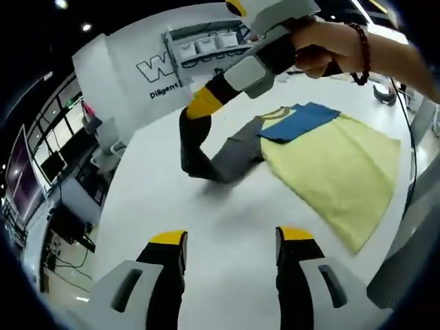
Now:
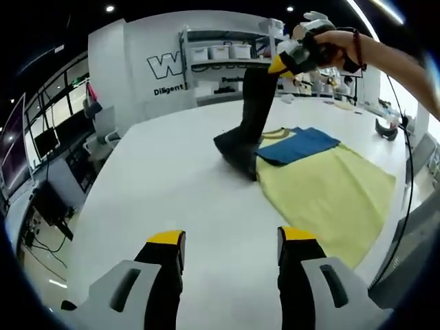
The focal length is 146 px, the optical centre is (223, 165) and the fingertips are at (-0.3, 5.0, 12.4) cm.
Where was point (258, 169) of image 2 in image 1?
[264, 149]
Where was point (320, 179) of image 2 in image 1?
[326, 150]
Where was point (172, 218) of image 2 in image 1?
[184, 217]
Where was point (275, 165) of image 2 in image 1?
[280, 143]
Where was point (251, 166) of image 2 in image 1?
[256, 148]
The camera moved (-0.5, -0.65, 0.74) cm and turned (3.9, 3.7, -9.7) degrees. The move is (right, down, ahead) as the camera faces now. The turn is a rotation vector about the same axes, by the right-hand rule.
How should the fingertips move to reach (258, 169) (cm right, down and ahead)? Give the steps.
Match in image 1: (264, 149)
Lens distortion: small
Corrected for the turn = (264, 149) rotated by (-3.9, -3.7, 9.7) degrees = (255, 165)
Disparity in y = 165 - 169 = -4 px, too small to triangulate
Estimated depth: about 30.7 cm
Right of the camera: about 7.6 cm
Down from the camera: about 0.9 cm
Offset = (right, down, depth) - fingertips = (7.6, 0.9, 30.7) - (-0.3, 5.0, 12.4) = (7.9, -4.1, 18.3) cm
Is that point where the fingertips would close? no
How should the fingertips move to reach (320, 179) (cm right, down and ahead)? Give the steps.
Match in image 1: (326, 150)
Lens distortion: too large to triangulate
Estimated depth: about 25.7 cm
Right of the camera: about 20.5 cm
Down from the camera: about 2.9 cm
Offset = (right, down, depth) - fingertips = (20.5, 2.9, 25.7) - (-0.3, 5.0, 12.4) = (20.8, -2.1, 13.3) cm
Is that point where the fingertips would close? no
